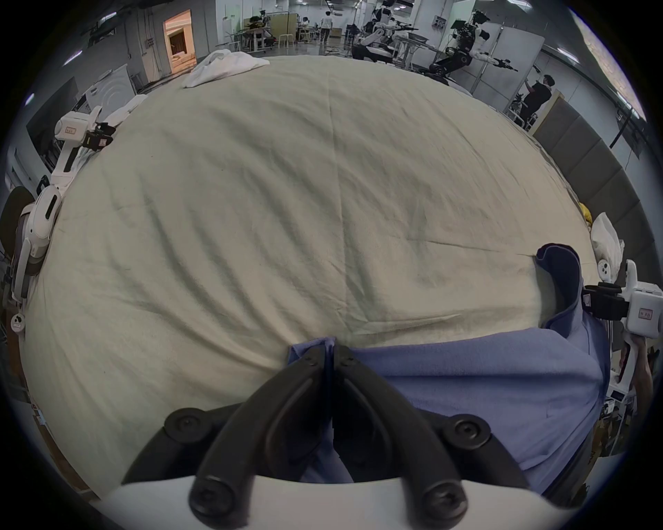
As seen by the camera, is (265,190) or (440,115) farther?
(440,115)

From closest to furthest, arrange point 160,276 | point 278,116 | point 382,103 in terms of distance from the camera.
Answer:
point 160,276, point 278,116, point 382,103

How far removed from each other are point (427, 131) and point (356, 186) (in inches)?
6.43

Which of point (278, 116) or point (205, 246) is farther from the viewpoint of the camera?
point (278, 116)

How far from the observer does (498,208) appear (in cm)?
15.2

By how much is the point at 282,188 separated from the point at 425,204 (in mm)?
107

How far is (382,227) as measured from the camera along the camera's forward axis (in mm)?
129

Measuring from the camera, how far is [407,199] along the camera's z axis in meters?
0.14

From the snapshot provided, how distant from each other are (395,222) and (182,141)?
0.24 metres

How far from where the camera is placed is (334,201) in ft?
0.41

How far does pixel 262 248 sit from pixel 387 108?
25.7 centimetres

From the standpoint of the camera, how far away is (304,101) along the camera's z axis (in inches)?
7.54

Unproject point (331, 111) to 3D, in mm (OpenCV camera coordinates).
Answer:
(0, -179, 182)

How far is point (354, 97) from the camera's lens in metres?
0.21

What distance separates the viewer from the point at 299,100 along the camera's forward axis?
0.19m

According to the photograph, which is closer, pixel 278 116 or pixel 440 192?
pixel 440 192

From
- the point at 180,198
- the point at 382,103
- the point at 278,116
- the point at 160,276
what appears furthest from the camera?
the point at 382,103

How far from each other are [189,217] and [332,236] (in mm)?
101

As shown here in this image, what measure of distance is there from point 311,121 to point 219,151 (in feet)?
0.32

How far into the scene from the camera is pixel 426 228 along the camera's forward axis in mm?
136

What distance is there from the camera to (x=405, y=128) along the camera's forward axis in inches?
7.28

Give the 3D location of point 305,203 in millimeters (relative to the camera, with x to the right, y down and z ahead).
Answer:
(-17, -41, 123)

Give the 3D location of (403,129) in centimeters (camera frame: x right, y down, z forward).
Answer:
(8.4, -16.0, 18.4)
